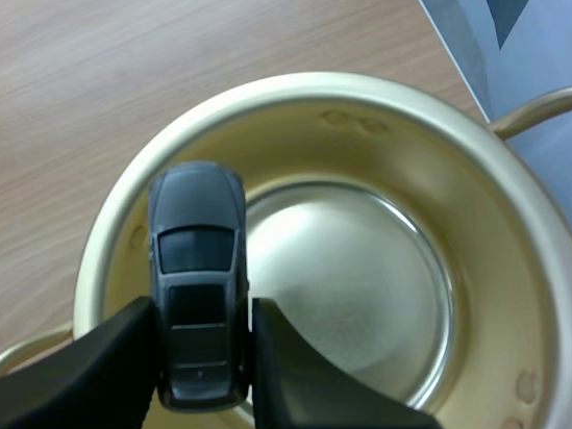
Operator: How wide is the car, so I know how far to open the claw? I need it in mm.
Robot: 25
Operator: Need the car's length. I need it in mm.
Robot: 67
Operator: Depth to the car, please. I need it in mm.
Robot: 105
